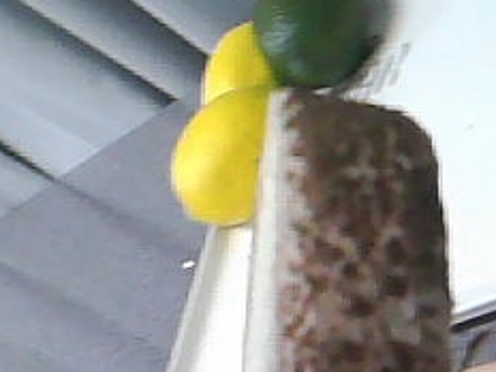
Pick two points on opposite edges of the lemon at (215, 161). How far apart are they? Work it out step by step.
Actual size ≈ 7.3 cm
Endpoints: (207, 221), (225, 94)
Apparent size = √((225 - 207)² + (221 - 94)²) = 128 px
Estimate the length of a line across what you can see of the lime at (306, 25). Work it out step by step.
Actual size ≈ 6.3 cm
Endpoints: (262, 48), (359, 0)
Apparent size = √((359 - 262)² + (48 - 0)²) = 108 px
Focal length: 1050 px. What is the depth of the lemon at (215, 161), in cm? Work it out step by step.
Depth = focal length × actual size / apparent size = 1050 × 7.3 / 128 = 59.9 cm
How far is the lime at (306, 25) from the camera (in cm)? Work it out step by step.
Depth = focal length × actual size / apparent size = 1050 × 6.3 / 108 = 61.2 cm
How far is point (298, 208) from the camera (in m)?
0.095
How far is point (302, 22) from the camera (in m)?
0.589
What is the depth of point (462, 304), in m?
0.411
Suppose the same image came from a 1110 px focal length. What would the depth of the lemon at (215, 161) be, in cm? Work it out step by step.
Depth = focal length × actual size / apparent size = 1110 × 7.3 / 128 = 63.3 cm
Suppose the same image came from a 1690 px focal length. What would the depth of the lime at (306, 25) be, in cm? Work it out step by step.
Depth = focal length × actual size / apparent size = 1690 × 6.3 / 108 = 98.6 cm
